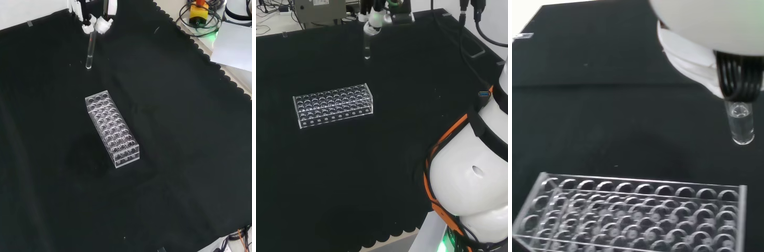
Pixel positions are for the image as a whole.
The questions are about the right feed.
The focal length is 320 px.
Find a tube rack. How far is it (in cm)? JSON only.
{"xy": [632, 215], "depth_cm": 41.3}
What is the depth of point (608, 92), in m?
0.598
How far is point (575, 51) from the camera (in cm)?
70.3
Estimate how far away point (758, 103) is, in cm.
53.0
